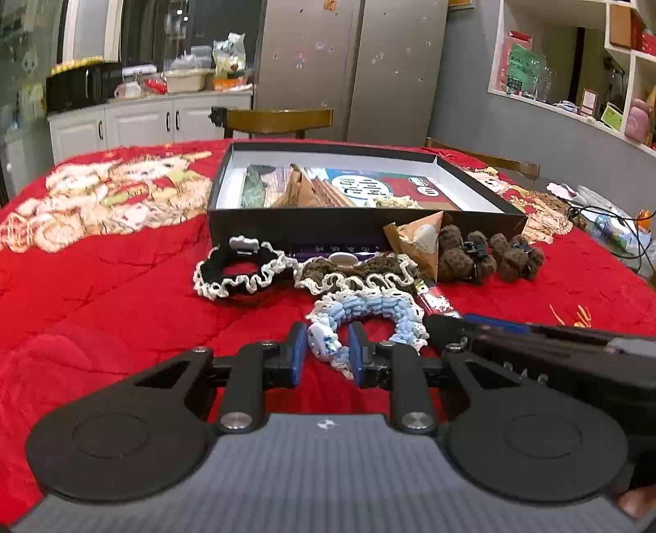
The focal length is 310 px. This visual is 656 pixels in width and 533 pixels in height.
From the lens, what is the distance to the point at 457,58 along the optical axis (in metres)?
1.26

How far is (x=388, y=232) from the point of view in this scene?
0.23 m

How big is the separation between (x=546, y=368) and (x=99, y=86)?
6.804ft

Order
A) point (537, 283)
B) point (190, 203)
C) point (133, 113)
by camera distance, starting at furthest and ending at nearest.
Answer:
point (133, 113), point (190, 203), point (537, 283)

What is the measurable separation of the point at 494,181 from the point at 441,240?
15.32 inches

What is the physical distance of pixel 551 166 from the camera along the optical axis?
0.90 meters

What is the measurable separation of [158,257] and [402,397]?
221mm

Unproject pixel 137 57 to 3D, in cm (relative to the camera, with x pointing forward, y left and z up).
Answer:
(149.9, 134.2, 141.6)

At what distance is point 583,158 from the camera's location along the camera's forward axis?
0.75 meters

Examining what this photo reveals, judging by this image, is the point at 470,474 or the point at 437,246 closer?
the point at 470,474

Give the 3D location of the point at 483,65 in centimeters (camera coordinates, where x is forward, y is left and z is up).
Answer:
(111.8, -74.3, 92.0)

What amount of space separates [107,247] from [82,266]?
32 millimetres

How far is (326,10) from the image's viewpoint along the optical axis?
1.06 meters

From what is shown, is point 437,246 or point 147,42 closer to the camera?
point 437,246

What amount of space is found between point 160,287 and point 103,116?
1824 mm

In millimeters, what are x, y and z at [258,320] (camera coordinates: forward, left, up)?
(183, 43, -38)

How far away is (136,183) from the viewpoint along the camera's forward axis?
33.9 centimetres

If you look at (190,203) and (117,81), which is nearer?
(190,203)

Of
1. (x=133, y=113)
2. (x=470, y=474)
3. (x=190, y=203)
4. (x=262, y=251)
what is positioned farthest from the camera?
(x=133, y=113)

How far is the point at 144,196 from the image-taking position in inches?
12.14

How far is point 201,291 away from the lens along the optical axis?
0.616 ft

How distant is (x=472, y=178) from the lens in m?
0.38

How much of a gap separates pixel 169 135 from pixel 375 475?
187.1cm
